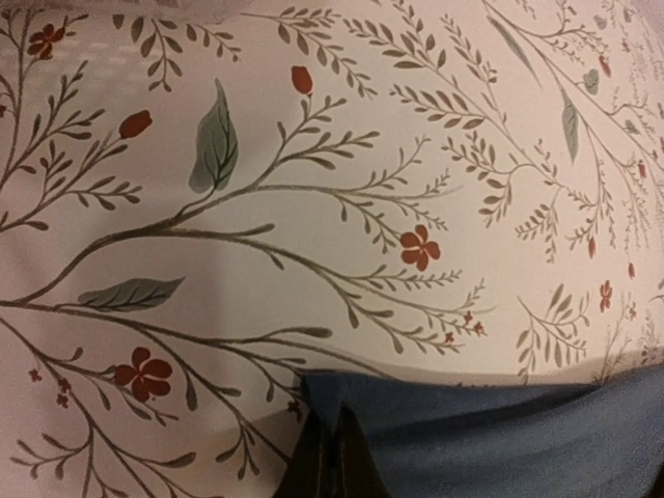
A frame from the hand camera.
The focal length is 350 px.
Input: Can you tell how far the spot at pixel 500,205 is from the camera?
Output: roughly 12.2 cm
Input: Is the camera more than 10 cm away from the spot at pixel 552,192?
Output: yes
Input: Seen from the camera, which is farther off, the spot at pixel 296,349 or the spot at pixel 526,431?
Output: the spot at pixel 526,431
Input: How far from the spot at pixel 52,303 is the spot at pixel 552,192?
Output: roughly 18.7 cm
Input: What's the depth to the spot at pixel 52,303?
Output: roughly 7.5 cm
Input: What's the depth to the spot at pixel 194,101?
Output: roughly 8.9 cm
